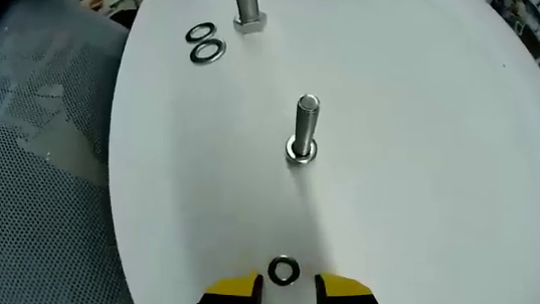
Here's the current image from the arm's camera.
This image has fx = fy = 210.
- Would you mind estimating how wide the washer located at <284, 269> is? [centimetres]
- About 2.0 centimetres across.
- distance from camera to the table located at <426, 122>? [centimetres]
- That's 14.9 centimetres.
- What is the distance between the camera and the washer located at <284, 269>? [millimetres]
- Approximately 127 millimetres.
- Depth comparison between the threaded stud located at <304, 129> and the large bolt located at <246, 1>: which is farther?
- The farther one is the large bolt.
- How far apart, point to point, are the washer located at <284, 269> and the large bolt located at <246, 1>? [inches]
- It's about 8.8 inches.
